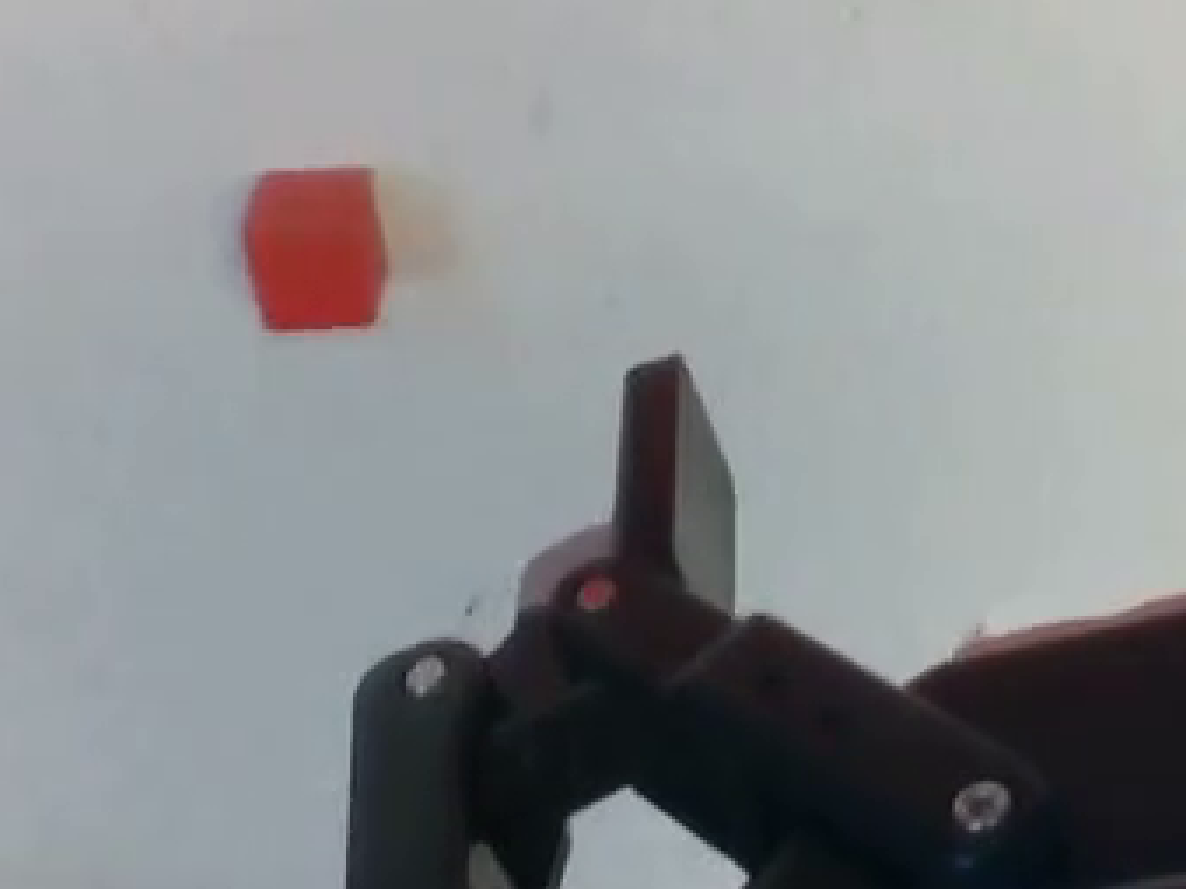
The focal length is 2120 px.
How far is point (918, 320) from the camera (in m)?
0.576
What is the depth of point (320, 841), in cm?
72.5
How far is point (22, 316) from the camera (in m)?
0.573
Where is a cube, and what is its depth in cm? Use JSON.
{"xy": [313, 218], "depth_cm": 52.7}
